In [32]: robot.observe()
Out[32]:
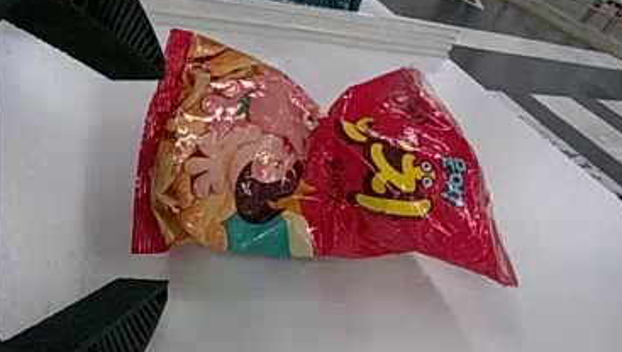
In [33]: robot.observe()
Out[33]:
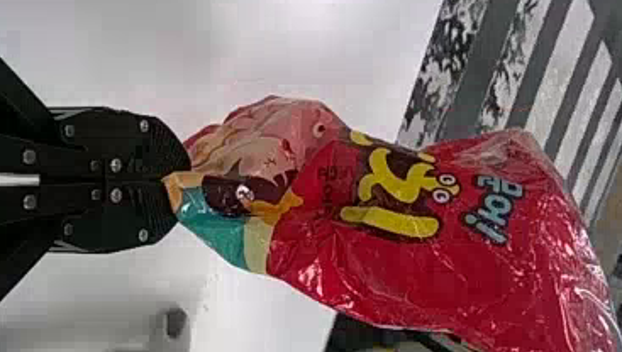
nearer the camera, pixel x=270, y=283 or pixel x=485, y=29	pixel x=270, y=283
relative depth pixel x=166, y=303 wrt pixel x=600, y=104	-3.36 m
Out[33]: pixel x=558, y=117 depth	3.05 m
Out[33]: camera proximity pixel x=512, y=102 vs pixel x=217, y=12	pixel x=217, y=12
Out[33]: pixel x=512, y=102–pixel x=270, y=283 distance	2.50 m
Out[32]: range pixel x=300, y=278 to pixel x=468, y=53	3.61 m
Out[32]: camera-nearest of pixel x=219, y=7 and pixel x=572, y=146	pixel x=219, y=7
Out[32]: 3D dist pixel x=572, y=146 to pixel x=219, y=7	2.69 m
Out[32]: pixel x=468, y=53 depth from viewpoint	3.33 m
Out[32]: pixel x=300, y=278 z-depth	0.22 m
